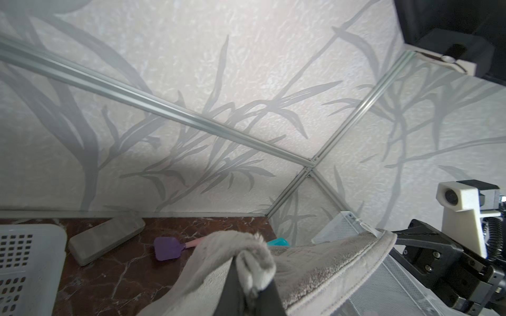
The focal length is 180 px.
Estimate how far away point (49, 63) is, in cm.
31.5
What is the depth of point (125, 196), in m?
0.574
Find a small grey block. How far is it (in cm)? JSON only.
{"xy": [90, 244], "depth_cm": 44.6}
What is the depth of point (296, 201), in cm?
95.3
